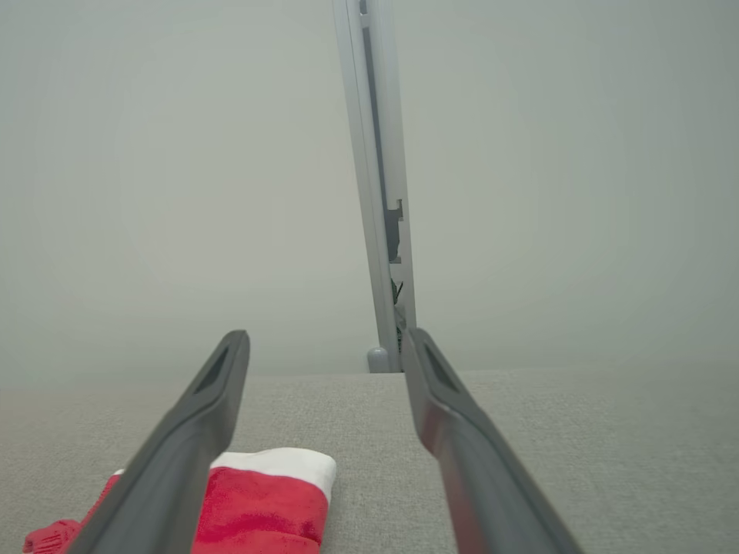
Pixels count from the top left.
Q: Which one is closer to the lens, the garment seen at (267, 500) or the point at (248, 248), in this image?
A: The garment seen at (267, 500).
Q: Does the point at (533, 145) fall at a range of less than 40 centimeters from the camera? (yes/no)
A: No.
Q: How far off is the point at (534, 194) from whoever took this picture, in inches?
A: 23.6 inches.
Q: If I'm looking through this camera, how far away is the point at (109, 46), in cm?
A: 55.2 centimeters.
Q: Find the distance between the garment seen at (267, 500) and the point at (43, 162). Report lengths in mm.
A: 738 millimeters.
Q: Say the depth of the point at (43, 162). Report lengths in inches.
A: 24.1 inches.
